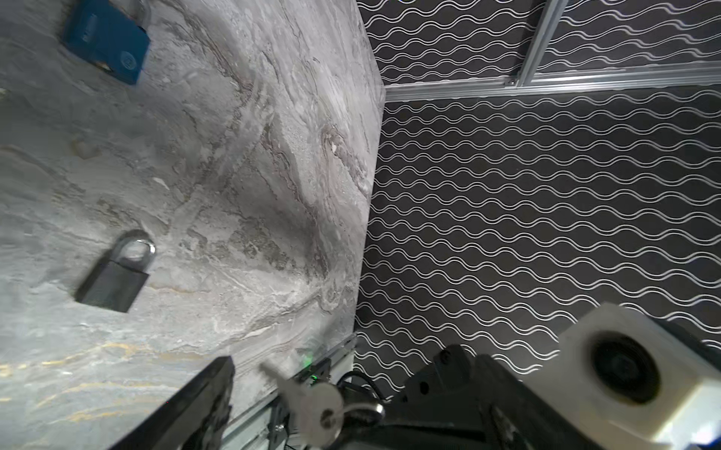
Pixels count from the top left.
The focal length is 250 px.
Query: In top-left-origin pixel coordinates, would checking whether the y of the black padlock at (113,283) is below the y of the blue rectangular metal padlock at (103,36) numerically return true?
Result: no
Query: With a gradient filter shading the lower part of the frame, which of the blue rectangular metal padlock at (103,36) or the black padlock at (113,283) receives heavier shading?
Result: the black padlock
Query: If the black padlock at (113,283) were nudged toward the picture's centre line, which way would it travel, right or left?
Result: right
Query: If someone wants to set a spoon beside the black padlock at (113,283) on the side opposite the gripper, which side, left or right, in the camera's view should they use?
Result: left
